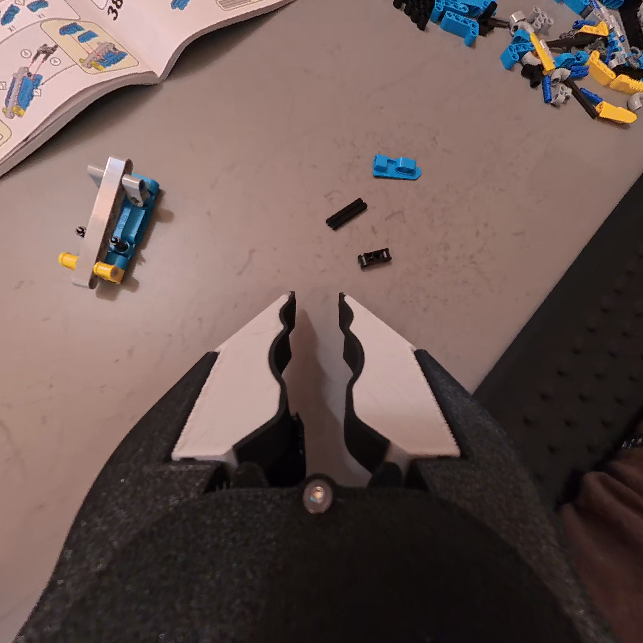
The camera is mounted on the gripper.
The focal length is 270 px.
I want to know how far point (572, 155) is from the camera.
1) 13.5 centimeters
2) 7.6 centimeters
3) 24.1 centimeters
3) 24.1 centimeters
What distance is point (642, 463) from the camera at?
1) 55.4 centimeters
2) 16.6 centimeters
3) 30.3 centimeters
2) 16.6 centimeters
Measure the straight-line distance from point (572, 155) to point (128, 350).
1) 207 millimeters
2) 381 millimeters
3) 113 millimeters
2) 381 millimeters
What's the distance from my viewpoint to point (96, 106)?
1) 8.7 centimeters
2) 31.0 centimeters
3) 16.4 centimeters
3) 16.4 centimeters
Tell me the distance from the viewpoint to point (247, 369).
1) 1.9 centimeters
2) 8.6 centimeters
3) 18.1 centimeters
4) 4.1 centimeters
2) 8.6 centimeters
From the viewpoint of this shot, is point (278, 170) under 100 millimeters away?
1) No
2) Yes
1) No
